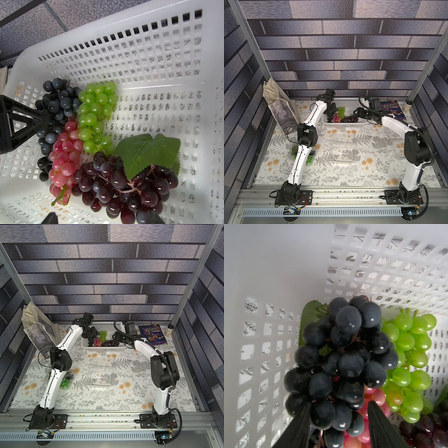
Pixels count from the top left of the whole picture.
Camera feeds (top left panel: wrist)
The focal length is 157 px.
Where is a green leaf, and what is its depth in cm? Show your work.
Pixel: (147, 151)
Opposite edges: (121, 158), (178, 152)
Span in the image = sqrt((178 - 121)^2 + (158 - 152)^2) = 57 px
Physical span ≈ 5.9 cm
Distance from the camera = focal length * physical span / span in the image = 157 * 5.9 / 57 = 16.3 cm
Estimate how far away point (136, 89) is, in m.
0.260
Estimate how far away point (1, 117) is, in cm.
18.9
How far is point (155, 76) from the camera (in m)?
0.241
